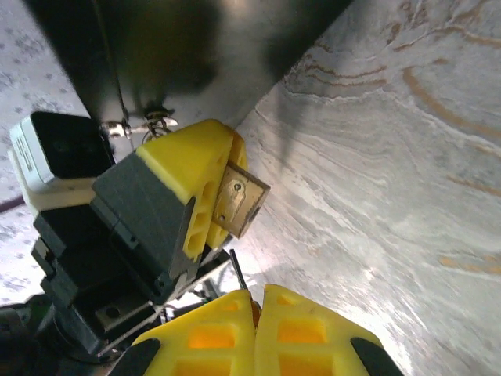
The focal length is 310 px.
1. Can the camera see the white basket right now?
no
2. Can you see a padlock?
yes
